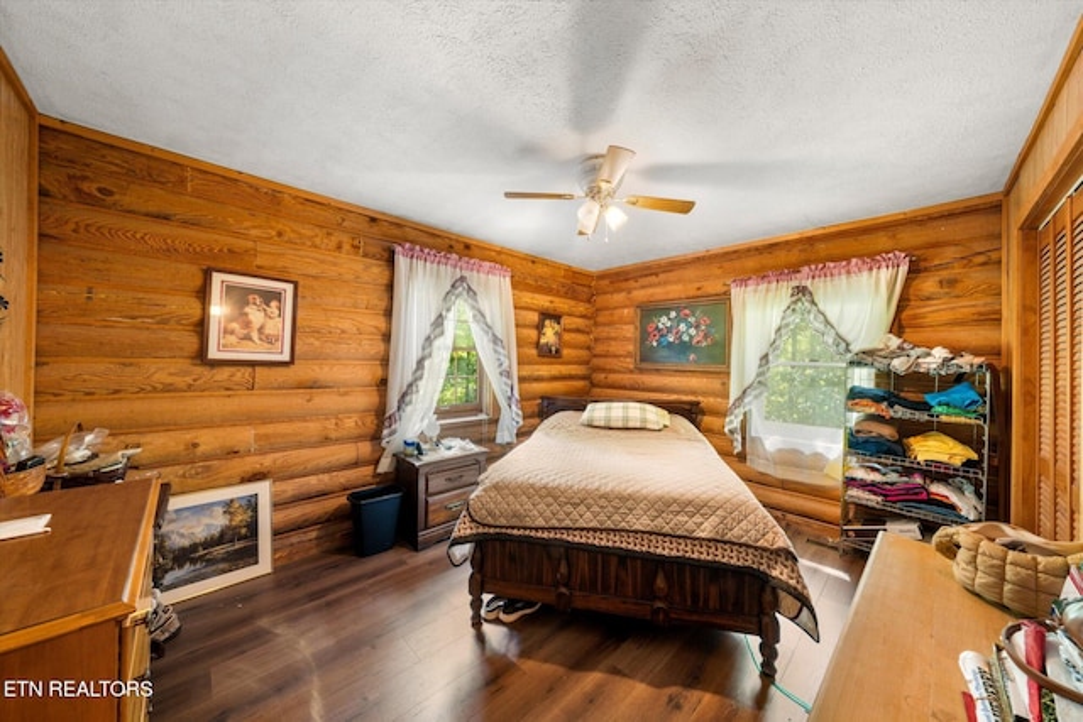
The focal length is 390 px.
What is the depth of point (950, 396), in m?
2.449
